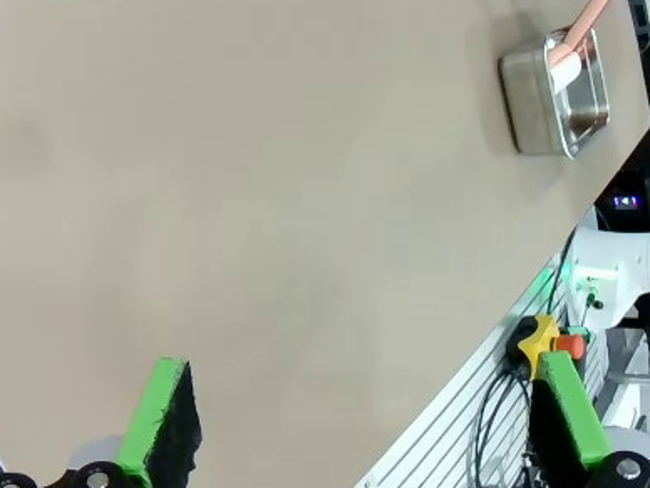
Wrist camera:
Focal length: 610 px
Operator: In this picture, how far from the camera is point x=573, y=244? Tell me briefly.
Robot: 107.4 centimetres.
Operator: What's the distance between point x=22, y=160 and point x=381, y=359? Tell me briefly.
Robot: Looks like 27.9 centimetres.
Operator: Please determine whether point x=629, y=284 is closer to the camera than point x=74, y=99.
Robot: No
